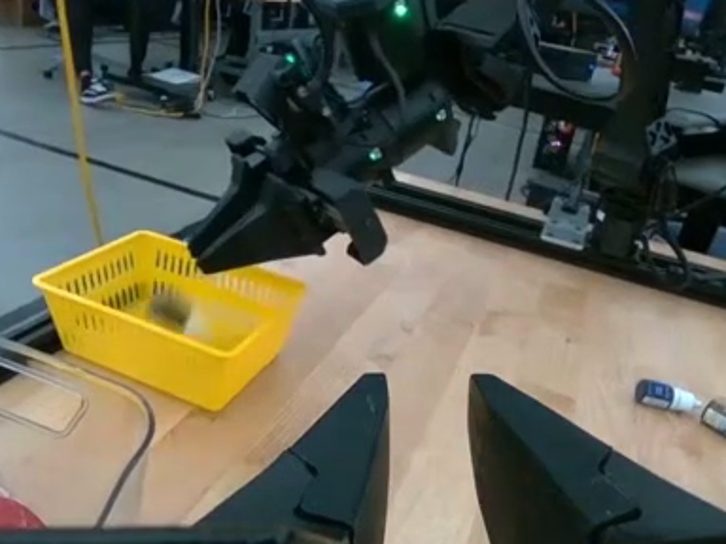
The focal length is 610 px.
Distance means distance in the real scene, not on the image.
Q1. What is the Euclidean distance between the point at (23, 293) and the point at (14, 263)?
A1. 21.8 centimetres.

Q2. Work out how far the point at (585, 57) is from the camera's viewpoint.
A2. 114.1 centimetres.

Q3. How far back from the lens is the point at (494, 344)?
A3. 52.3 centimetres.

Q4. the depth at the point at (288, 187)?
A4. 37.9 centimetres.

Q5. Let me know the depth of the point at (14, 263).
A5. 212.2 centimetres.

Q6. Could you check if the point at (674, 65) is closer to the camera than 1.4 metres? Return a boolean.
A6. True

